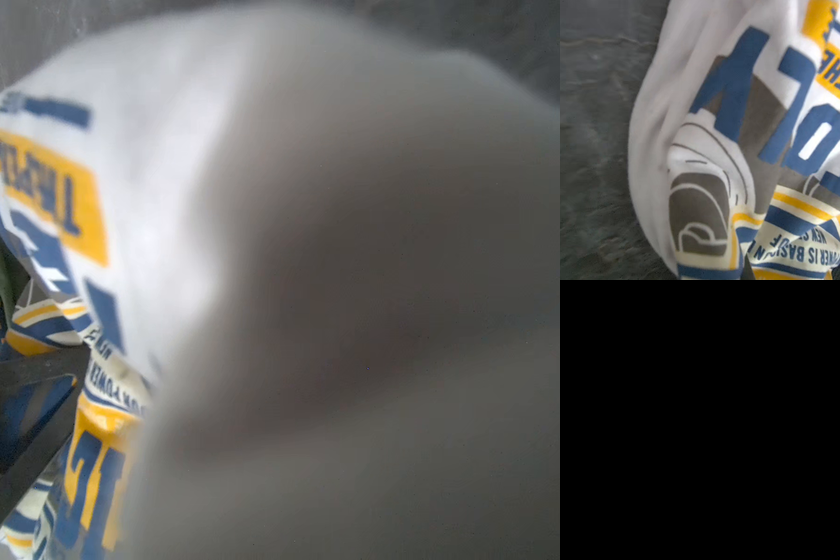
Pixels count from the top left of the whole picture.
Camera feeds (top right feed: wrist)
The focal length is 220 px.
depth of the spot at pixel 602,234
Use cm.
8.2
The spot at pixel 610,214 is how far from the camera (cm)?
8.2
At what distance from the camera does the spot at pixel 563,229 appear (cm)?
7.6
From the camera, how far is the spot at pixel 657,245 (cm)?
8.3
i need the depth for the spot at pixel 621,113
Use cm.
7.9
How far from the camera would you say the spot at pixel 777,202 is (cm)?
8.6
How far from the camera would you say the spot at pixel 611,217 is (cm)?
8.2
